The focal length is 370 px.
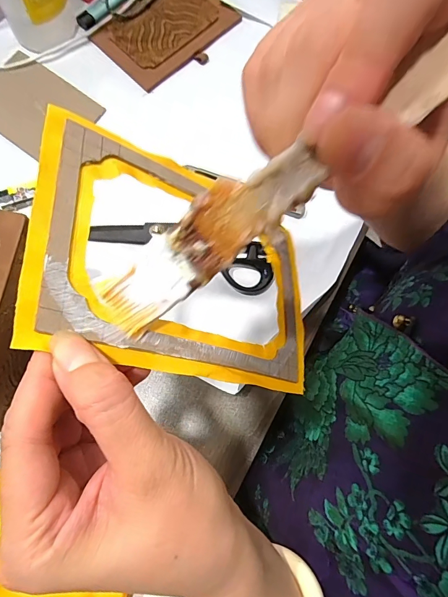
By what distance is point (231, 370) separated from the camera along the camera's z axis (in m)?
0.174

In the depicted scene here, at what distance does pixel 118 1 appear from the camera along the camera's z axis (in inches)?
20.19

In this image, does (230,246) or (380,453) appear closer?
(230,246)

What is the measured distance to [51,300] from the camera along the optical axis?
0.440 ft

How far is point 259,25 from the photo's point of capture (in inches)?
20.32

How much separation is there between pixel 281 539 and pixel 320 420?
96 mm

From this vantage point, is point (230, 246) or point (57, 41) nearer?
point (230, 246)

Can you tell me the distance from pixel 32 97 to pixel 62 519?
488mm

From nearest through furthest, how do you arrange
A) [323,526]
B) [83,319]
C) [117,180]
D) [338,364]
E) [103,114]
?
[83,319] < [117,180] < [323,526] < [338,364] < [103,114]

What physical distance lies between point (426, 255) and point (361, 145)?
20.2 centimetres

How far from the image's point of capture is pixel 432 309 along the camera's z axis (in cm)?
24.1

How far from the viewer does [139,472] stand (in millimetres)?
114

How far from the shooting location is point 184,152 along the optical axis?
19.52 inches

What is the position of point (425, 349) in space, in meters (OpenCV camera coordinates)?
(0.120, 0.034, 0.225)

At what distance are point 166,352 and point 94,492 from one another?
0.061 m

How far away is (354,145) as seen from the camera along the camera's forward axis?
121mm

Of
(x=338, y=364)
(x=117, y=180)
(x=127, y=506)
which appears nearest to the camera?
(x=127, y=506)

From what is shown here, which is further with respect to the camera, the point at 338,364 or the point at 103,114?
the point at 103,114

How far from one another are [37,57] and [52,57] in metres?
0.018

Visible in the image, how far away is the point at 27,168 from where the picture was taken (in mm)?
430

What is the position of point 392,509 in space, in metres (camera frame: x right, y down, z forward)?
(0.091, 0.116, 0.187)

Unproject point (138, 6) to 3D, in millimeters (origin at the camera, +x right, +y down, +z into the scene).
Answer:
(-106, -342, 507)

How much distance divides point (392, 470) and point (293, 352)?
90 mm
